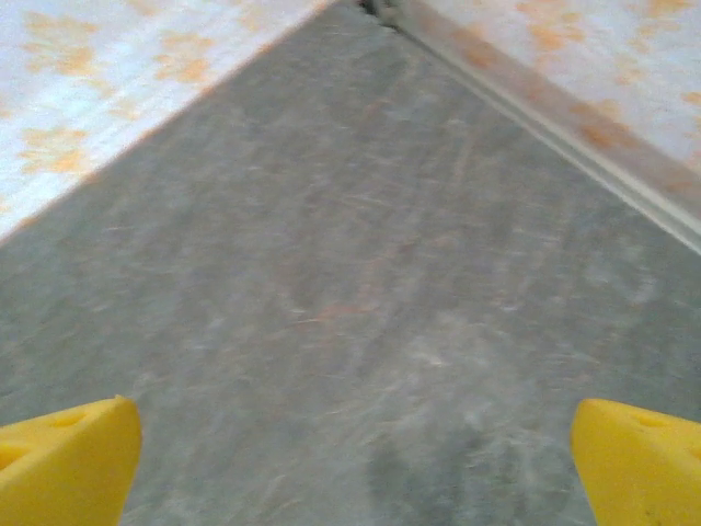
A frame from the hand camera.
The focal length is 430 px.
- Now determine: the surface at (408,147) or the surface at (674,329), which is farther from the camera?
- The surface at (408,147)
- The surface at (50,408) farther than the surface at (353,460) by, in metres?
- 0.060 meters
- Give me the direct distance from the surface at (408,147) to the surface at (29,401). Answer in metres.
- 0.354 meters
